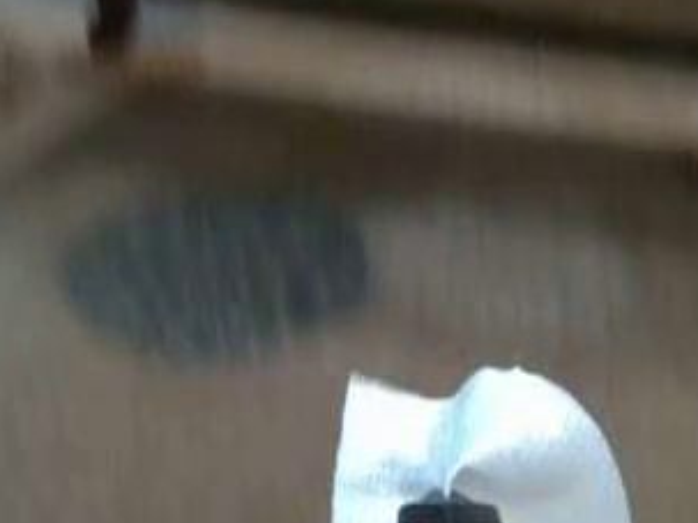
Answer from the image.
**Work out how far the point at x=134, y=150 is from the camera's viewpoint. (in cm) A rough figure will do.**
Approx. 113 centimetres

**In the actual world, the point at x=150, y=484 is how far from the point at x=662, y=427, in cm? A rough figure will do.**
Approx. 45 centimetres

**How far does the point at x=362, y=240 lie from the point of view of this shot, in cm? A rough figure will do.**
Approx. 94 centimetres

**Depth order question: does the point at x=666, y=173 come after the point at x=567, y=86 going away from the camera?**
No

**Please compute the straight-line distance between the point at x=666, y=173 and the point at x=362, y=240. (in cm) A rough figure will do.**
Approx. 54 centimetres

